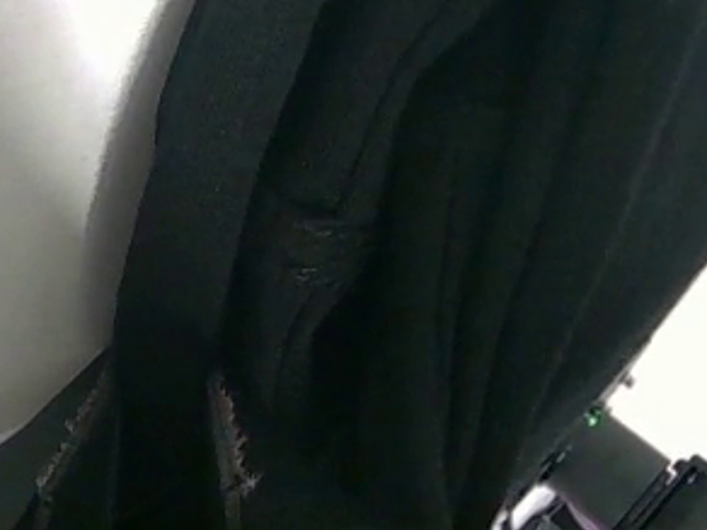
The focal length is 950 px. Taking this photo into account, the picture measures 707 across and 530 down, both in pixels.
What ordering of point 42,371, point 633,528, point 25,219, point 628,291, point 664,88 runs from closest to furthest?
point 25,219 → point 42,371 → point 664,88 → point 628,291 → point 633,528

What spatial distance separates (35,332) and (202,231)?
2.6cm

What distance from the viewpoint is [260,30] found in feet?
0.372

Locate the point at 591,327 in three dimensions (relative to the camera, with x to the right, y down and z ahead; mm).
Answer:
(43, 12, 185)

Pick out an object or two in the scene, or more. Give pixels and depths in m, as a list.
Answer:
- clothing [512, 32]: 0.146 m

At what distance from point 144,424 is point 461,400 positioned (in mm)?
59

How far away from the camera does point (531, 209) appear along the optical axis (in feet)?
0.522

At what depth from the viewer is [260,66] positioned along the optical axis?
11.6 cm

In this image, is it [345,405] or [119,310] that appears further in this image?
[345,405]

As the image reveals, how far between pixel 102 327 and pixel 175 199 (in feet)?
0.081

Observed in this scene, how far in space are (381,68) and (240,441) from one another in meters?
0.053

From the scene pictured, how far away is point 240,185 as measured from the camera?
0.124 meters

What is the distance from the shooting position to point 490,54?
14.5 cm

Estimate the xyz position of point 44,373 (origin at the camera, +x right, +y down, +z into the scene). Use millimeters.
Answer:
(-43, 15, 129)

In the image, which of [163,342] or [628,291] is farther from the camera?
[628,291]

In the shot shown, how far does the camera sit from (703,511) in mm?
580

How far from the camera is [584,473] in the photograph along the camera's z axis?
62.1cm

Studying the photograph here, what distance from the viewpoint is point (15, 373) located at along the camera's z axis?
12.3cm
